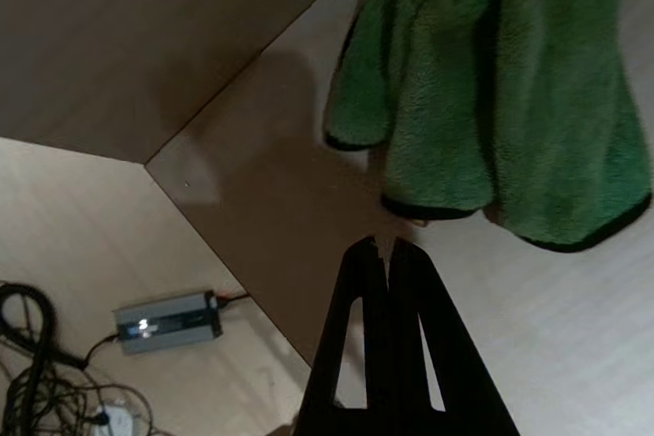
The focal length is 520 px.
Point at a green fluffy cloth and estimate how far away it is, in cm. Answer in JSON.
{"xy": [482, 83], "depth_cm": 20.6}
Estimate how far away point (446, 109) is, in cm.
21.6
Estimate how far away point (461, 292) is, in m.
0.27
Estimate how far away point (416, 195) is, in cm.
22.9
